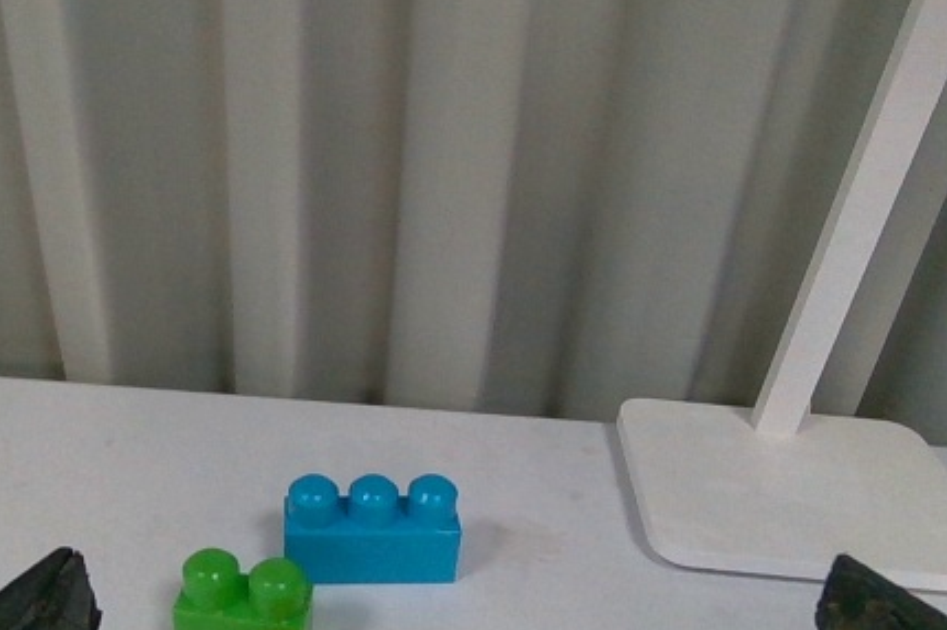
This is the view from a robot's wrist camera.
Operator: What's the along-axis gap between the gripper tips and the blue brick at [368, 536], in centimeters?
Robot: Around 29.9 cm forward.
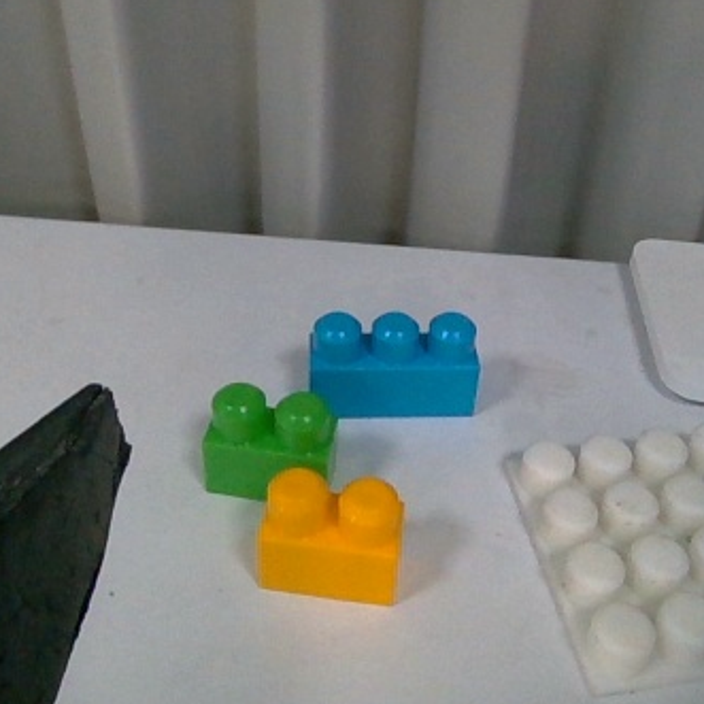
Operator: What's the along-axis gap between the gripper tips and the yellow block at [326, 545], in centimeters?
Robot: Around 18.3 cm forward.
